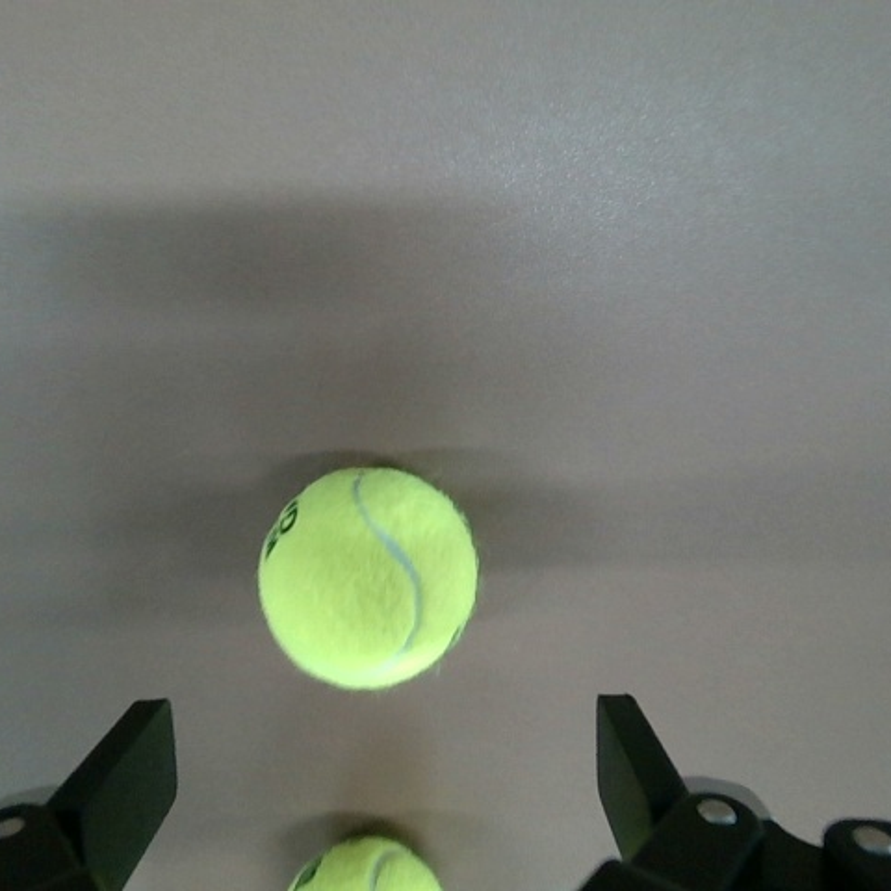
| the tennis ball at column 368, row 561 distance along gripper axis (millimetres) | 39 |
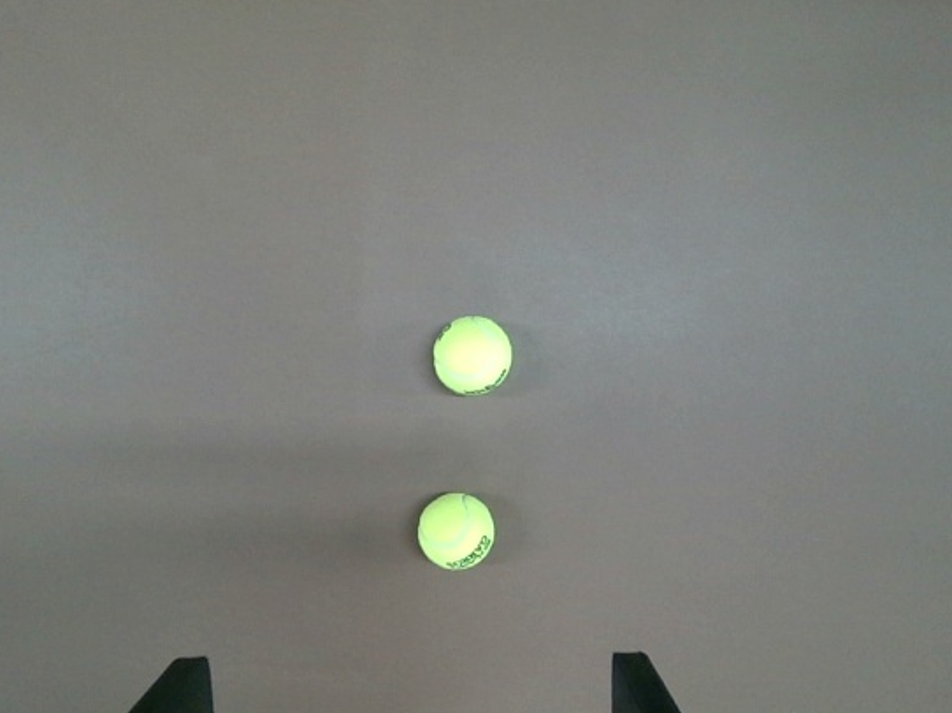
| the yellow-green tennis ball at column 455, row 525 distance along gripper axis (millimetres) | 403 |
